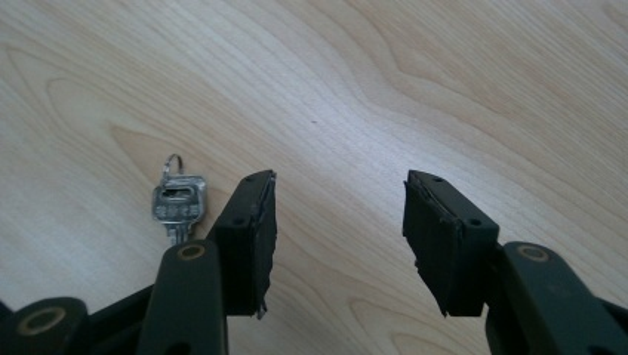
I want to know how far the key is from the camera. Report lengths in cm.
approximately 15.8 cm

